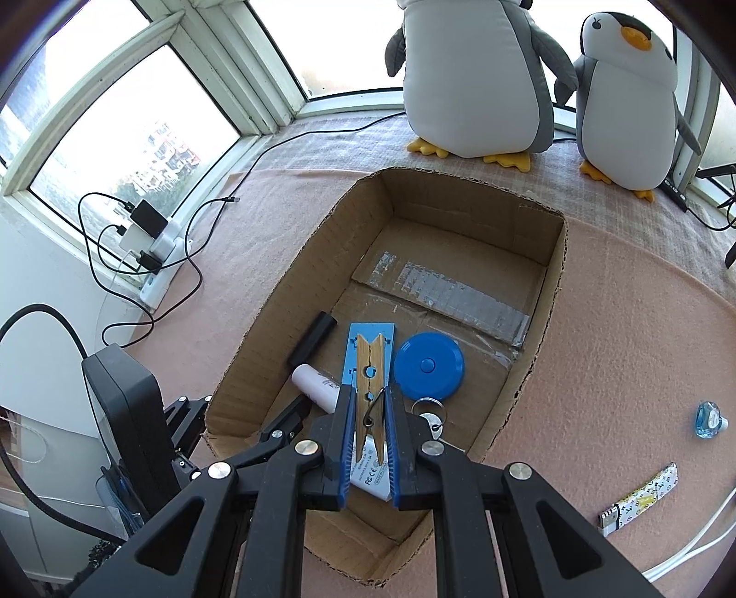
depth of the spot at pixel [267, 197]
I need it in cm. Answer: approx. 36.6 centimeters
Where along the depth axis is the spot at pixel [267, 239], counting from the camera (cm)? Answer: approx. 32.5 centimeters
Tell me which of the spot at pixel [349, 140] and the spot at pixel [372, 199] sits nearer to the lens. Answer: the spot at pixel [372, 199]
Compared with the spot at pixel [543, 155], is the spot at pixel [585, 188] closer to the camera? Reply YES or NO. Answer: YES
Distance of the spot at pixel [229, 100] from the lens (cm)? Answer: approx. 37.7 centimeters
